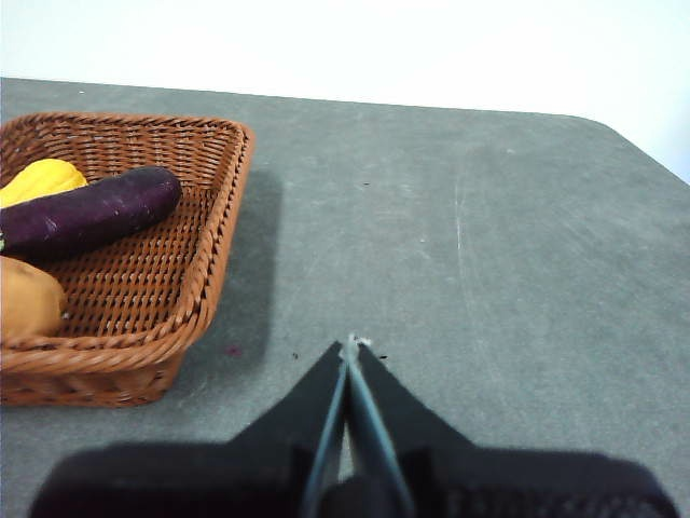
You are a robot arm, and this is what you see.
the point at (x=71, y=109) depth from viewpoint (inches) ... 23.3
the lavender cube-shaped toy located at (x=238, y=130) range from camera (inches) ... No lavender cube-shaped toy in view
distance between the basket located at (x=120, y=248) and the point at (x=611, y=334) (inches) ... 13.5
